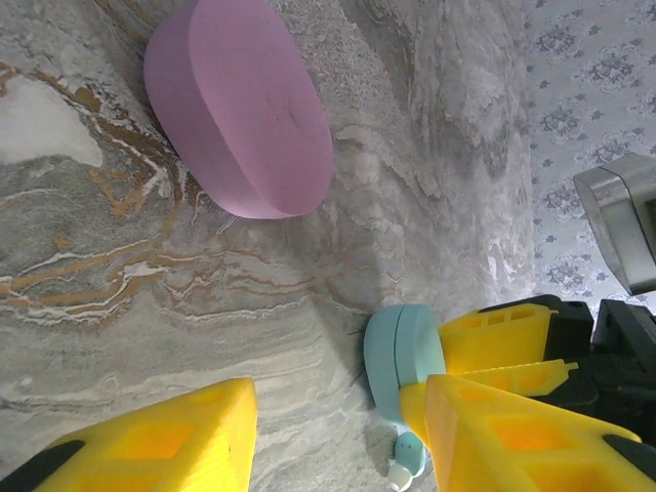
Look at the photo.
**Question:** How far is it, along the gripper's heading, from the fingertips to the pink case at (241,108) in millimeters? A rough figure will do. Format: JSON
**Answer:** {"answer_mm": 29}

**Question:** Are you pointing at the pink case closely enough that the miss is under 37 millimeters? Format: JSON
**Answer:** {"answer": false}

